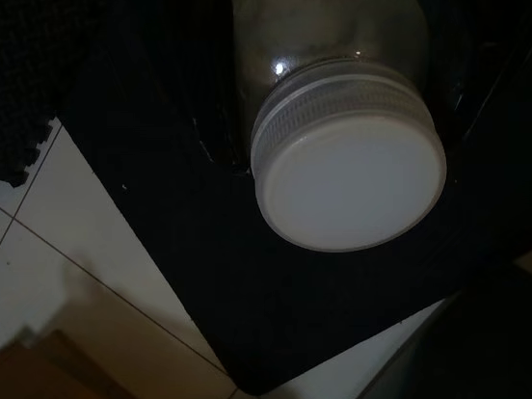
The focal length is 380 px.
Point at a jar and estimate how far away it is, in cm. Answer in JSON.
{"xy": [342, 142], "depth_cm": 6.2}
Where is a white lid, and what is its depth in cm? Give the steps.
Location: (348, 162)
Opposite edges: (256, 178), (434, 133)
Apparent span = sqrt((434 - 256)^2 + (178 - 133)^2) = 184 px
Physical span ≈ 3.2 cm
Depth = focal length * physical span / apparent span = 380 * 3.2 / 184 = 6.6 cm
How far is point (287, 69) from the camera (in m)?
0.069
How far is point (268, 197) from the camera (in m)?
0.070
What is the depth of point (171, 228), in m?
0.633
